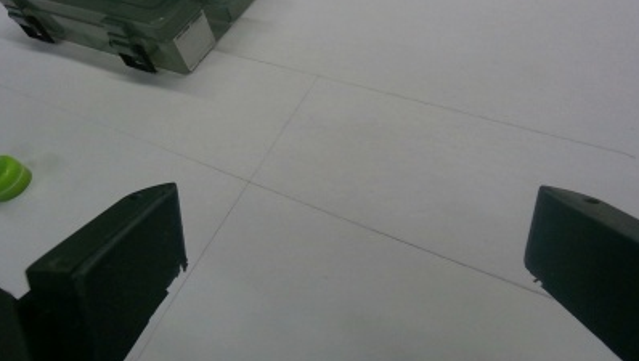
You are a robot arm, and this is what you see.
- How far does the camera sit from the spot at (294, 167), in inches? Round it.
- about 8 inches
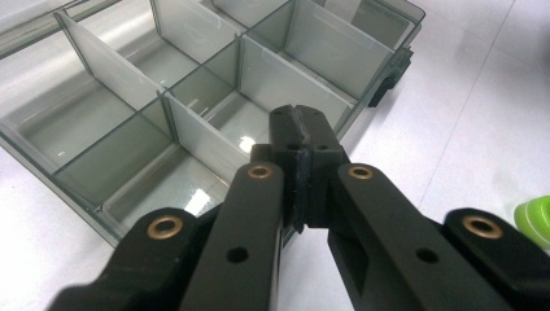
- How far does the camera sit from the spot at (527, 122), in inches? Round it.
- about 8 inches
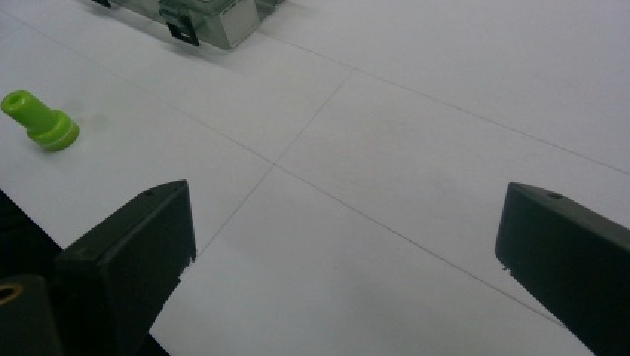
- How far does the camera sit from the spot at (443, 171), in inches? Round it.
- about 7 inches
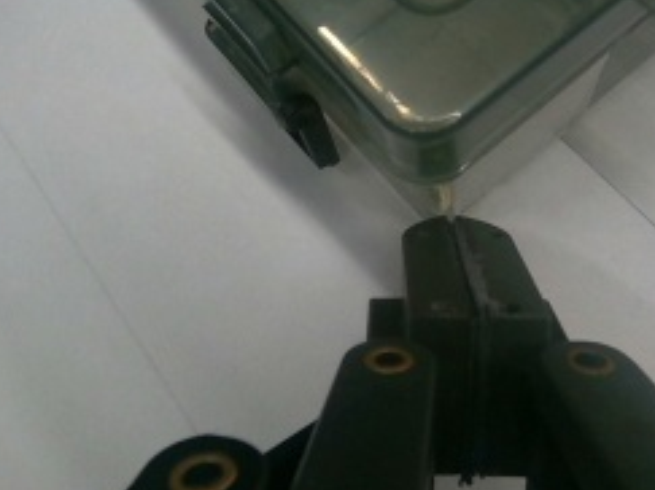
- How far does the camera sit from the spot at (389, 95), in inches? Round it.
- about 3 inches
